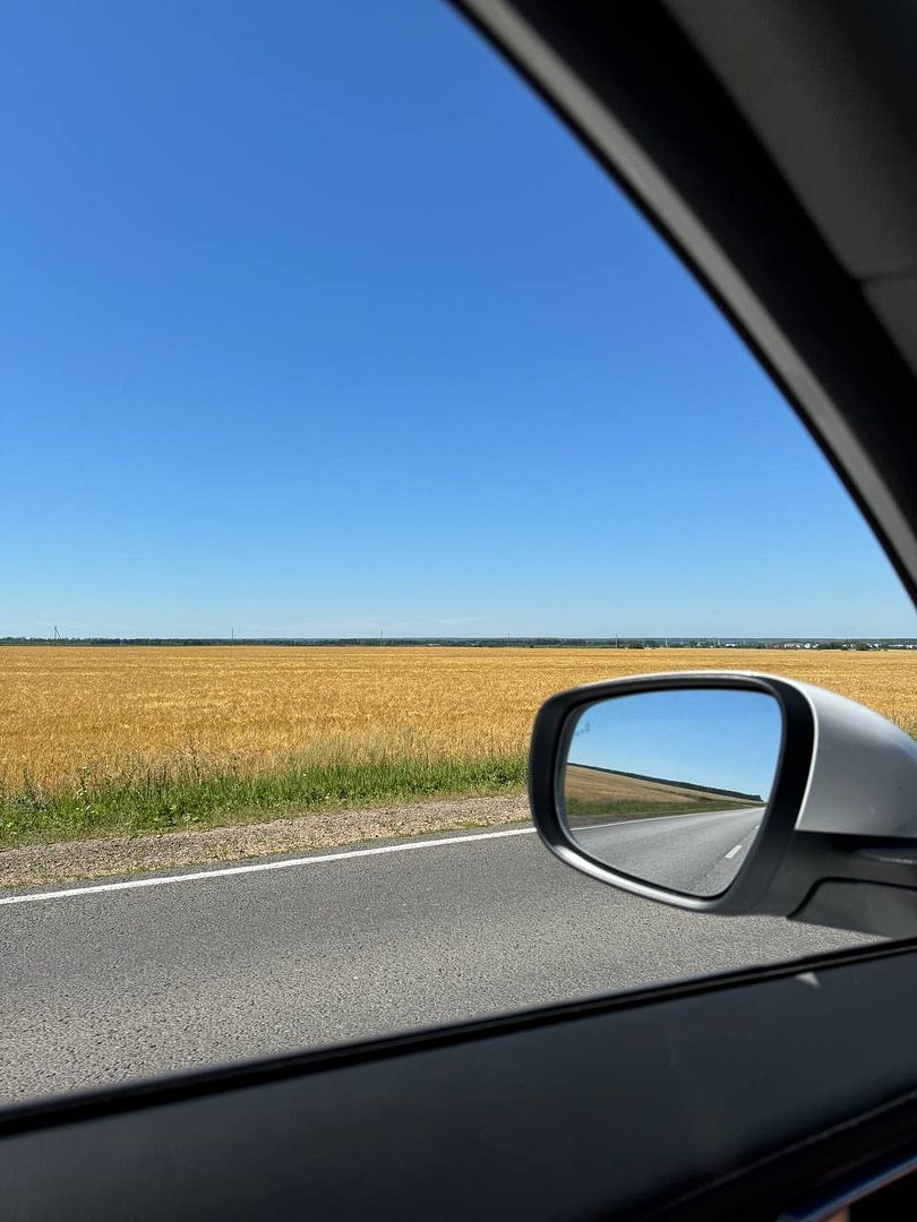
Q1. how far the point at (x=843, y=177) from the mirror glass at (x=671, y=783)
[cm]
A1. 42.7

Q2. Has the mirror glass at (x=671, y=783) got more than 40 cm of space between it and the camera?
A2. yep

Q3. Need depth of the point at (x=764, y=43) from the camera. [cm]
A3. 66.9

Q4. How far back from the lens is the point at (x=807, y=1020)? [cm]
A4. 77.2

